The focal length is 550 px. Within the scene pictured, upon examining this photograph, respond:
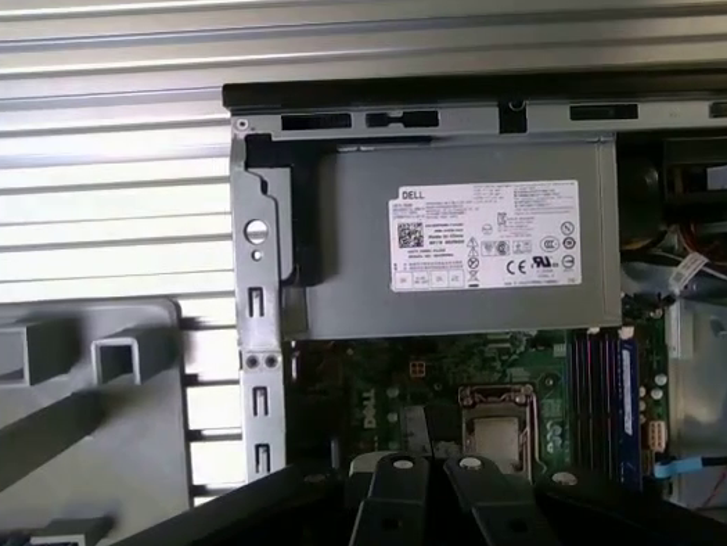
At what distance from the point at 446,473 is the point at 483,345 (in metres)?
0.26

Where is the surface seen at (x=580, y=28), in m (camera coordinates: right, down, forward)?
(0.149, -0.168, 0.364)

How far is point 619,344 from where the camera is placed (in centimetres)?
34.7

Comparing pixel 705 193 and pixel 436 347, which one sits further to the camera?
pixel 436 347

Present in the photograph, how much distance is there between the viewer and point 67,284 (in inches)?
15.20

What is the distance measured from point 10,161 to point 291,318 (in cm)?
28.8

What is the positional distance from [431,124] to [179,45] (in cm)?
24.6

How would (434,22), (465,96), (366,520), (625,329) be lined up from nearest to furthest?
(366,520) < (465,96) < (625,329) < (434,22)

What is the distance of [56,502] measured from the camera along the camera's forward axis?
387 millimetres

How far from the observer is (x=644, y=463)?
1.170 feet

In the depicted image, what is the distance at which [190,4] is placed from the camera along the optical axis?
0.37 meters

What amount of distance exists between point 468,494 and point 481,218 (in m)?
0.14

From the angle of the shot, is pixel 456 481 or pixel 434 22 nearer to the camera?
pixel 456 481

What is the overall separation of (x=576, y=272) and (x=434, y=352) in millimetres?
159

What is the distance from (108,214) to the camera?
15.05 inches

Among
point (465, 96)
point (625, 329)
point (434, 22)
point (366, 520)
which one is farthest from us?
point (434, 22)

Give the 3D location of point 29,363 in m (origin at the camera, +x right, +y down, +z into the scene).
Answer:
(-0.208, 0.057, 0.348)

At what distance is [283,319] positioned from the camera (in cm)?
21.5

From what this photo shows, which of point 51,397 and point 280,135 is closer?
point 280,135

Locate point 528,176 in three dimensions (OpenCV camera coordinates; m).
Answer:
(0.067, -0.039, 0.219)

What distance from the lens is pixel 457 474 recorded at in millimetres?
114

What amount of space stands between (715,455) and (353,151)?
34.7 cm

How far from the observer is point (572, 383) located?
36.1 cm
